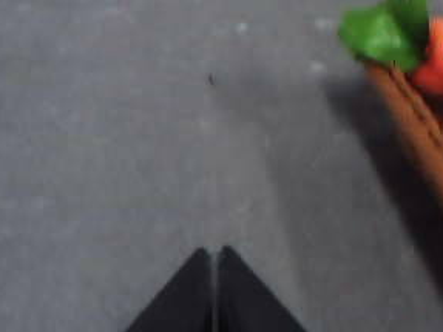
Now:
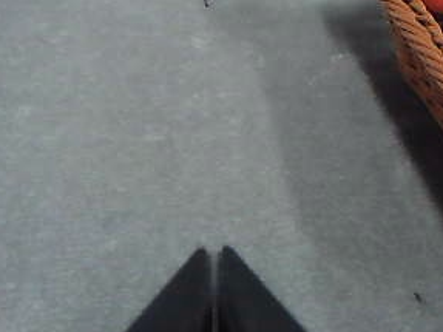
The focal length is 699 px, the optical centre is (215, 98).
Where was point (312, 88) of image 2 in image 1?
[317, 170]
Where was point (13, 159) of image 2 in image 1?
[28, 257]
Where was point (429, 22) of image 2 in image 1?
[426, 117]
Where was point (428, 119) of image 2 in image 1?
[430, 201]
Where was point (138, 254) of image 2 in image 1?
out of view
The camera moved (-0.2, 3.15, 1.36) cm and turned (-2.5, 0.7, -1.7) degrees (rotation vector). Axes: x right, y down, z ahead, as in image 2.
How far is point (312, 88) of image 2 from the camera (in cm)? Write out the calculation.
Match in image 1: (317, 170)
Lens distortion: small
Without the rotation = (317, 170) rotated by (2.5, -0.7, 1.7) degrees = (306, 142)
Disparity in y = 142 - 88 = 54 px
Pixels from centre = 142 - 98 = 44 px
Depth = (focal length · move down - pixels from centre · move ahead) / disparity = (699 · 3.15 - 44 · 1.36) / 54 = (2201.85 - 59.84) / 54 = 2142.01 / 54 = 39.7 cm
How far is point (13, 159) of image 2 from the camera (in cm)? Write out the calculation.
Match in image 1: (28, 257)
Lens distortion: small
Without the rotation = (28, 257) rotated by (2.5, -0.7, 1.7) degrees = (16, 220)
Disparity in y = 220 - 159 = 61 px
Pixels from centre = 220 - 98 = 122 px
Depth = (focal length · move down - pixels from centre · move ahead) / disparity = (699 · 3.15 - 122 · 1.36) / 61 = (2201.85 - 165.92) / 61 = 2035.93 / 61 = 33.4 cm
